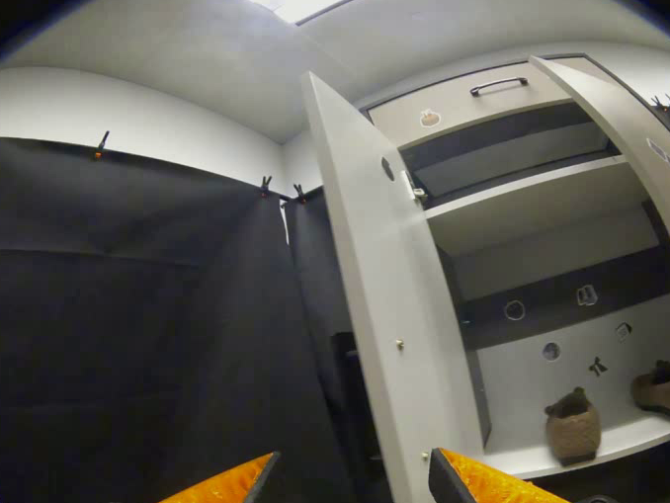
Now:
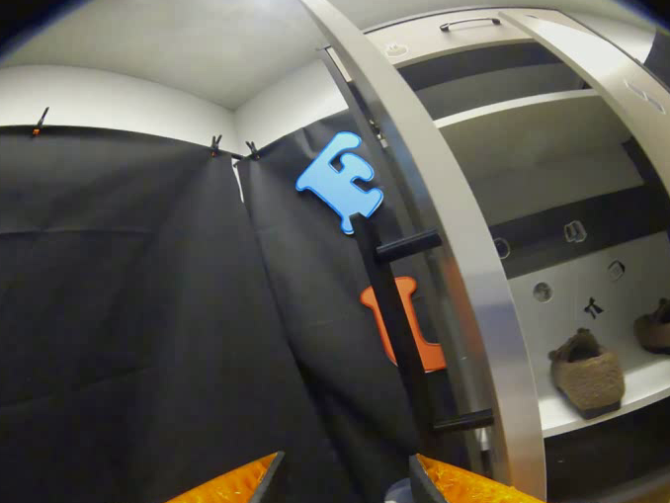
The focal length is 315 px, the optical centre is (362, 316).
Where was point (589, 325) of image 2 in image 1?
[587, 384]
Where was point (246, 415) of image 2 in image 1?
[270, 438]
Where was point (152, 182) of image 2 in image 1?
[206, 220]
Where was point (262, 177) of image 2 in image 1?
[306, 220]
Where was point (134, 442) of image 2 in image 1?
[166, 448]
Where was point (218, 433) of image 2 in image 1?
[243, 450]
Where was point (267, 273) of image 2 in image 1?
[305, 312]
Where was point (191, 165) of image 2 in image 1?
[242, 204]
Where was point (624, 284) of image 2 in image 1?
[628, 344]
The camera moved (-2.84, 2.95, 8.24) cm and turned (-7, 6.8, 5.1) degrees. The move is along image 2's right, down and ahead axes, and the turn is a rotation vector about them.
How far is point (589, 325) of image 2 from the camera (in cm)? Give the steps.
In image 1: (587, 384)
Lens distortion: too large to triangulate
Depth by eye ≈ 52.0 cm
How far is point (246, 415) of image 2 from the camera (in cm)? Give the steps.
In image 1: (270, 438)
Lens distortion: too large to triangulate
Depth by eye ≈ 69.0 cm
